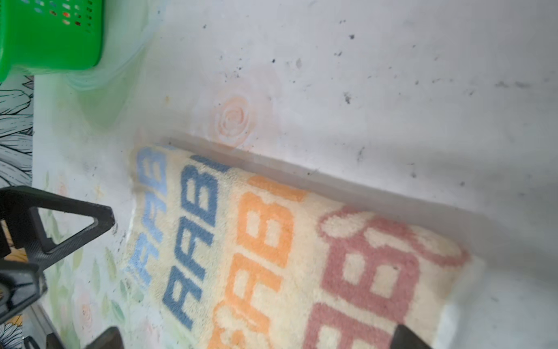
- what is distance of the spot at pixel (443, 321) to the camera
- 0.123m.
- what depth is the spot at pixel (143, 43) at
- 0.272m.
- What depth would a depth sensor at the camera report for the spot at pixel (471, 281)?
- 0.125m.
